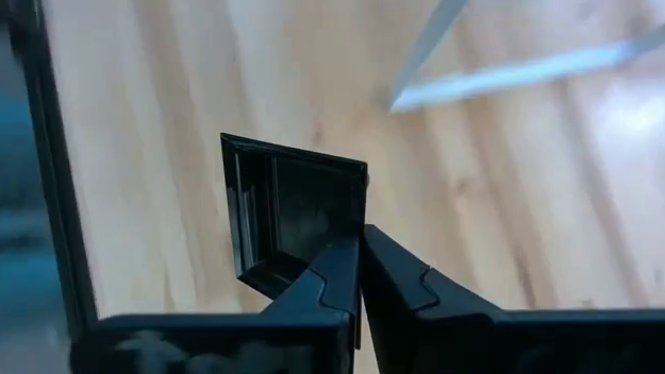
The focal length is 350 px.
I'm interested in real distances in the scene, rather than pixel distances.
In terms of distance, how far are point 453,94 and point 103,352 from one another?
285mm

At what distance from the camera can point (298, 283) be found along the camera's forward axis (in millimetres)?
69

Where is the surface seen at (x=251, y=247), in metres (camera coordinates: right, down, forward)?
(-0.032, 0.024, 0.138)

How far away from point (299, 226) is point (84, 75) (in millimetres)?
239

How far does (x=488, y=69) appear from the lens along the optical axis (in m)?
0.281

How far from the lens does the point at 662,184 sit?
280 millimetres

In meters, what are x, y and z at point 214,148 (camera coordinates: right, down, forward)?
(-0.088, -0.029, 0.259)

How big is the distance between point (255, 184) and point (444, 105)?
19.8cm

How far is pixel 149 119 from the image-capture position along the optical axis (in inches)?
10.17

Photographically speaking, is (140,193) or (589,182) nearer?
(140,193)

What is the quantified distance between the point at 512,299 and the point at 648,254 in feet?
0.391

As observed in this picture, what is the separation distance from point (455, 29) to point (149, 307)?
319mm

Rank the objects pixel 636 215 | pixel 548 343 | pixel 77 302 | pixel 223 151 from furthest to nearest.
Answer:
pixel 636 215
pixel 77 302
pixel 223 151
pixel 548 343

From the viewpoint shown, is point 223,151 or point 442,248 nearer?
point 223,151

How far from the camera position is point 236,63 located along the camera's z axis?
0.267 meters

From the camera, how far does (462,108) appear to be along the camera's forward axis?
0.905 ft

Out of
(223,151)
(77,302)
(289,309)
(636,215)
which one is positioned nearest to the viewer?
(289,309)

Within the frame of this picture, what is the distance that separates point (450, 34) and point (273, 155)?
0.230 meters

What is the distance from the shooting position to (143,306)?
0.803 feet

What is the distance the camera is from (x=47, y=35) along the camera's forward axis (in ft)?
0.847

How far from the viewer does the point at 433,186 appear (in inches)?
10.54

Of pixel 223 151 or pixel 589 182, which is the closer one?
pixel 223 151

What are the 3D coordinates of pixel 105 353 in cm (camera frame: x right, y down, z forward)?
(-2.4, 1.7, 3.6)
